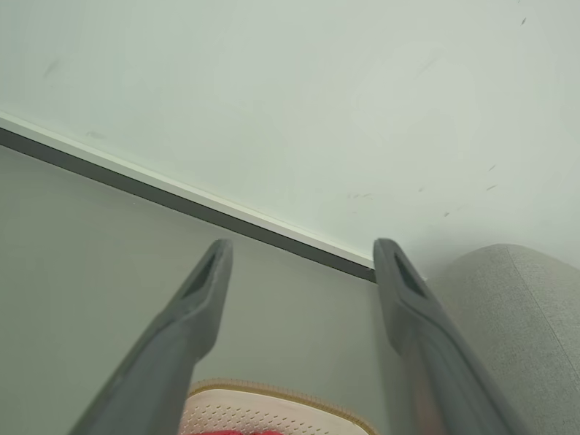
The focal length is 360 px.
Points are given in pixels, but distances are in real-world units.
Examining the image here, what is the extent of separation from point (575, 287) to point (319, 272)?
47.6cm

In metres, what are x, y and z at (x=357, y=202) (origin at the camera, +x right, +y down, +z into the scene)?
(0.138, -0.030, 0.706)

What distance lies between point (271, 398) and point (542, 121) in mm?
628

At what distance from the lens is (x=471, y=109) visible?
58.5cm

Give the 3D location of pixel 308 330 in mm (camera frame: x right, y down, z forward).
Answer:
(38, 222, 673)

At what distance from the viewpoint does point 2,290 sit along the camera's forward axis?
0.48 m

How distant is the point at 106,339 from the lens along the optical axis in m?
0.50

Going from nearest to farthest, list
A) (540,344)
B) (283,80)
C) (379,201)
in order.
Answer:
1. (540,344)
2. (283,80)
3. (379,201)

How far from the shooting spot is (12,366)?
1.395 ft

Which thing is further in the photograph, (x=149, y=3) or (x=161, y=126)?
(x=161, y=126)

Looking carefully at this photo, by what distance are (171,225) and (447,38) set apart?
0.57 metres

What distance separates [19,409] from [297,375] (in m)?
0.39

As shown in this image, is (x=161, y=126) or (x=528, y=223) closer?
(x=161, y=126)

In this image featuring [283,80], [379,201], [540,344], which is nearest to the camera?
[540,344]

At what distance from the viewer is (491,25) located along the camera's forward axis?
0.51 metres

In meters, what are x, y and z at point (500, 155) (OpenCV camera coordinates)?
(0.389, -0.115, 0.634)

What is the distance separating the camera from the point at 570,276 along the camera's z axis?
21.93 inches

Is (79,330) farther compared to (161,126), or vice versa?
(161,126)

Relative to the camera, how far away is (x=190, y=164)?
66.3 centimetres

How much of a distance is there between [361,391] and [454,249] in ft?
1.25

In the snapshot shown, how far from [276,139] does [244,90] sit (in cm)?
9.6

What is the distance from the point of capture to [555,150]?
0.63 meters

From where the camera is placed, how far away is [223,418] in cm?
42.1
